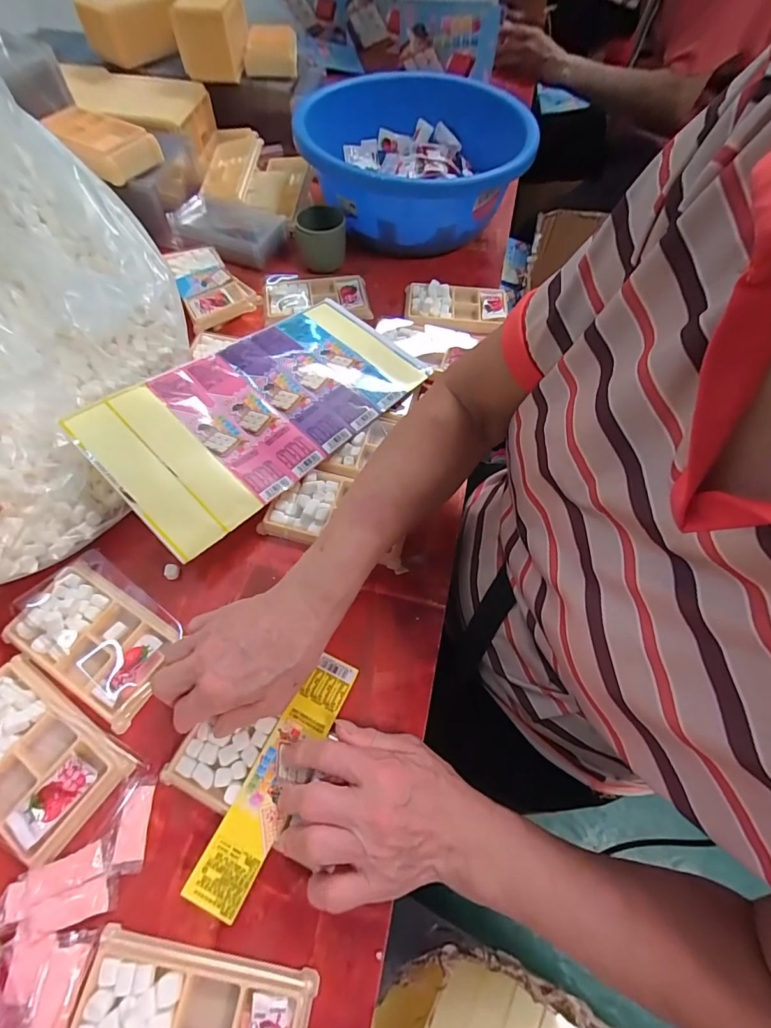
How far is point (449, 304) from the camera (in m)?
0.556
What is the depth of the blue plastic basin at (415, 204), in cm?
61.7
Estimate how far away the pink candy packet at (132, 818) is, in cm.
30.2
